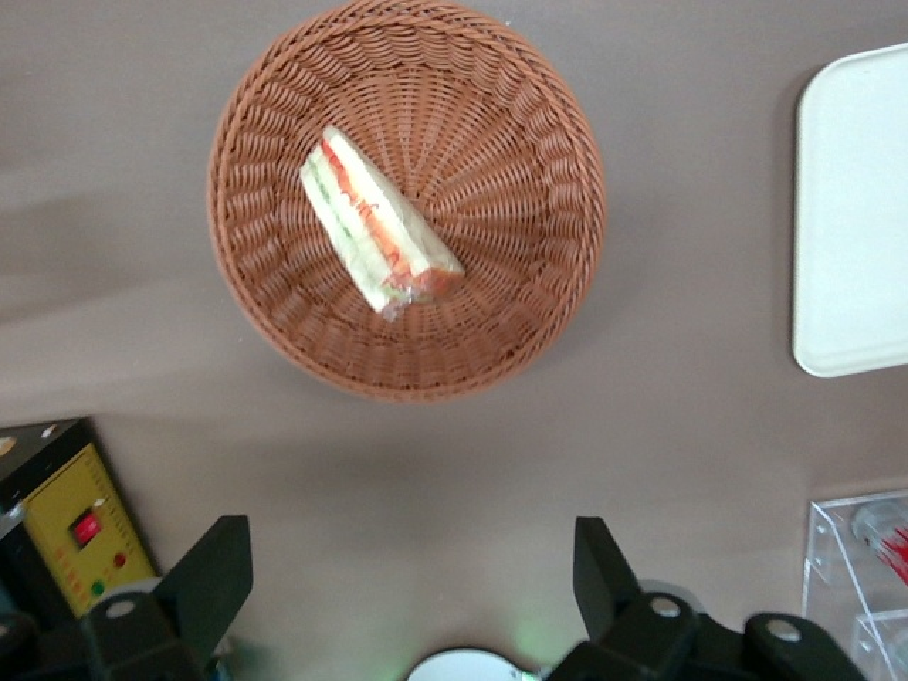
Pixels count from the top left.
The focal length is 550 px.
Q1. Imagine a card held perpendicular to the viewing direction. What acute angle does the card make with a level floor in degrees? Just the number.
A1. 22

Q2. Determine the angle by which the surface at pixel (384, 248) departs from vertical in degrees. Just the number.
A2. 47

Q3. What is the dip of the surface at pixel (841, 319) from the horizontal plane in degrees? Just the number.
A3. 1

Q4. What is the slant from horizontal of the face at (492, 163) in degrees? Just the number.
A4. 3

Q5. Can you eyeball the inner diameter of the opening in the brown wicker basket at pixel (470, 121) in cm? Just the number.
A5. 27.3

